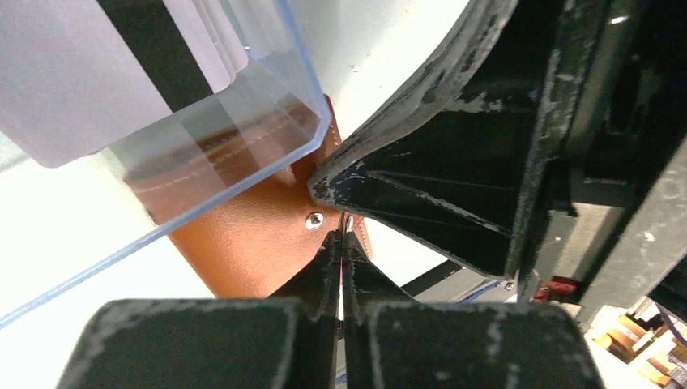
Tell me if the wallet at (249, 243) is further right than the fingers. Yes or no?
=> no
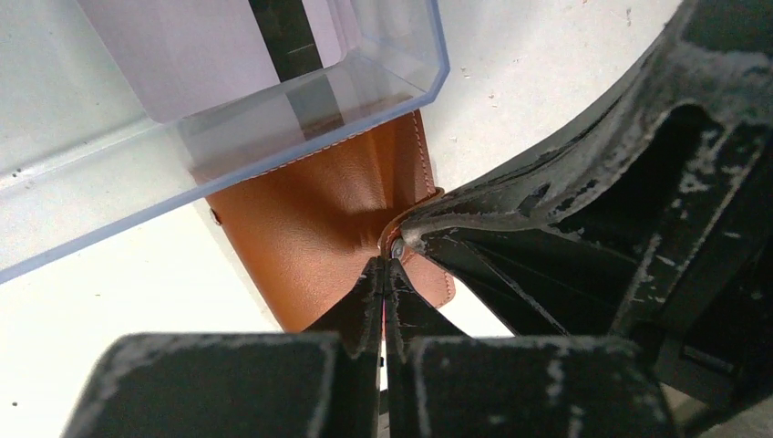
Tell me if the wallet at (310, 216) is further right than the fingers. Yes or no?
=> no
